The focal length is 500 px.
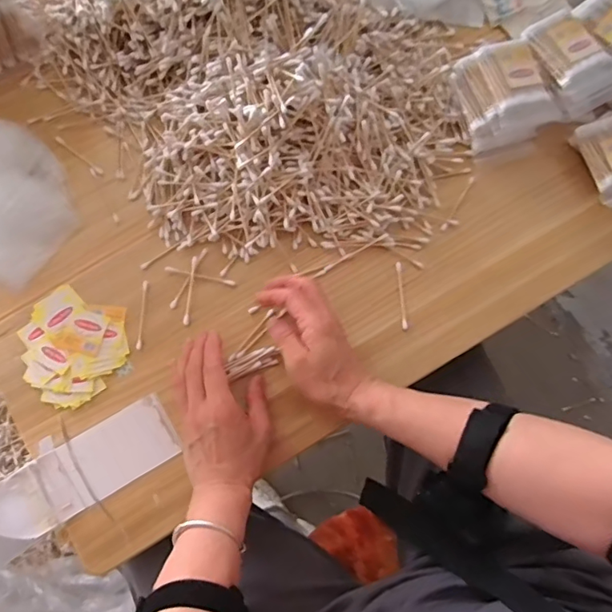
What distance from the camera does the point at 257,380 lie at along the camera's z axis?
18.20 inches

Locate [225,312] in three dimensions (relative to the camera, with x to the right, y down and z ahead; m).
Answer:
(-0.082, 0.007, 0.489)

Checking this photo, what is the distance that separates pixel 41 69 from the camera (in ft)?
1.76

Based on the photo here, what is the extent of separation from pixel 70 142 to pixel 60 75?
0.247 ft

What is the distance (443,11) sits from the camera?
0.59 metres

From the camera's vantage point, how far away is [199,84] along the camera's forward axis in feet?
1.67

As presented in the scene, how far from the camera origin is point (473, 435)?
37.5 centimetres

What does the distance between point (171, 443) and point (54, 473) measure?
4.35 inches

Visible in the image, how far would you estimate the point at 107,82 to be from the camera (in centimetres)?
53.5

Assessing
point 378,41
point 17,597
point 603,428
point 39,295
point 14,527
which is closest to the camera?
point 14,527

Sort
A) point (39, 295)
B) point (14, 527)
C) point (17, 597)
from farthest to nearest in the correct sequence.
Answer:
point (17, 597)
point (39, 295)
point (14, 527)

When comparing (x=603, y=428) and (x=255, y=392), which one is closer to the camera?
(x=255, y=392)

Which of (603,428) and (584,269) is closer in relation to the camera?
(584,269)

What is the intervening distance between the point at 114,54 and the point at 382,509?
1.830 ft

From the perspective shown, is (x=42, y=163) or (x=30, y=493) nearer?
(x=30, y=493)

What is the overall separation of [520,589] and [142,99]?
22.16 inches

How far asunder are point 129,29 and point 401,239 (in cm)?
35.4

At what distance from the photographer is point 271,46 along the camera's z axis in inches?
20.20

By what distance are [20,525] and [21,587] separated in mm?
419

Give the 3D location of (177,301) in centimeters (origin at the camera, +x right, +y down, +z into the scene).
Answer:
(-12.8, -0.3, 48.2)

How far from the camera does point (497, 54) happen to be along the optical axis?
1.689 ft

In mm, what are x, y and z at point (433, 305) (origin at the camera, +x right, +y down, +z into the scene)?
(117, 2, 507)

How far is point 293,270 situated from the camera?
50.7cm
